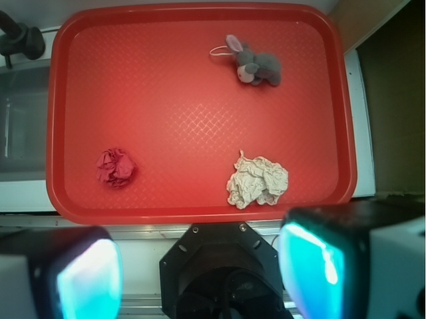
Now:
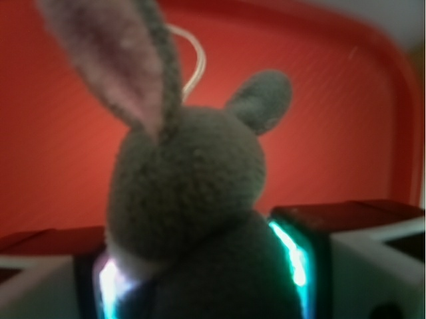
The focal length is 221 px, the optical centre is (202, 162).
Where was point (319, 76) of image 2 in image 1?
[284, 41]
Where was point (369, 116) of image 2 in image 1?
[315, 53]
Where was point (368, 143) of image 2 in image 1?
[318, 67]
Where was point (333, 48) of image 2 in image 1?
[288, 25]
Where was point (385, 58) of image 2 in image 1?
[316, 22]
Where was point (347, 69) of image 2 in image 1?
[298, 33]
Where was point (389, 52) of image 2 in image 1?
[317, 18]
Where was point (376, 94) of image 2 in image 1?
[316, 41]
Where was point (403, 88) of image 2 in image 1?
[330, 34]
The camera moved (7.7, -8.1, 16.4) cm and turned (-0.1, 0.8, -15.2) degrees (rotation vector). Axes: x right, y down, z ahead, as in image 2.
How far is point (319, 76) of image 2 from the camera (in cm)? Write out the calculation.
In image 1: (284, 41)
Lens distortion: too large to triangulate
Estimated depth ≈ 16.5 cm
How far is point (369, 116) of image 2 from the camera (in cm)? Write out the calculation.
In image 1: (315, 53)
Lens distortion: too large to triangulate
Estimated depth ≈ 16.4 cm
